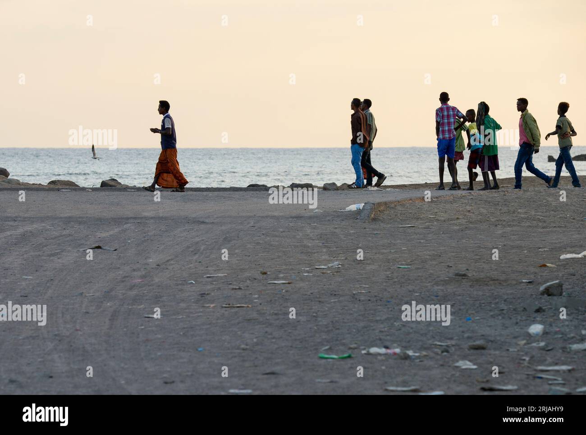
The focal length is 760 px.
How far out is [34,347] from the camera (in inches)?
200

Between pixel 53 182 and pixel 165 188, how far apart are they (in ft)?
40.2

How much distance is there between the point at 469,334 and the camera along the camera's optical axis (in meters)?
5.29

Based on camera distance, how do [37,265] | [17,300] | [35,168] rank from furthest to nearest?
1. [35,168]
2. [37,265]
3. [17,300]

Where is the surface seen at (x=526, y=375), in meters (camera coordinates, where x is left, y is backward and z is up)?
(-1.33, -4.34, -0.90)

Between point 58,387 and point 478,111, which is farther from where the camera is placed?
point 478,111

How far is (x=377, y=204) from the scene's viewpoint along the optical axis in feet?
41.3

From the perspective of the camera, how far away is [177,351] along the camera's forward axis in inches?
193

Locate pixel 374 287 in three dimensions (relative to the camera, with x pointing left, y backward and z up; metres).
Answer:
(-0.74, -6.88, -0.64)

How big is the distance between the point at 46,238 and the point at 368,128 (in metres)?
9.70

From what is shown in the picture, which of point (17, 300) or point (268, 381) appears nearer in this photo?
point (268, 381)

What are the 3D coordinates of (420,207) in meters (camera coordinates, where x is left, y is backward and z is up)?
(-2.13, -12.72, 0.16)

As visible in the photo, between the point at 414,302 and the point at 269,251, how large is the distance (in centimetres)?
320

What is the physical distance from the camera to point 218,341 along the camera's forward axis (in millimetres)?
5168

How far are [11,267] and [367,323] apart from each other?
4.36m

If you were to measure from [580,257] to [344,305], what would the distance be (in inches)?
133

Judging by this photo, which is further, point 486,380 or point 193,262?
point 193,262

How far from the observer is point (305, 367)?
453 centimetres

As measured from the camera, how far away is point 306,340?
514 cm

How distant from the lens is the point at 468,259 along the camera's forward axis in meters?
8.40

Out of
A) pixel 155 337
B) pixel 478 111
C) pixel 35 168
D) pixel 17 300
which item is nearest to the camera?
pixel 155 337

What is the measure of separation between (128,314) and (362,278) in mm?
2407

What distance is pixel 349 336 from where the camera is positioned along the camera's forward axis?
5258 millimetres
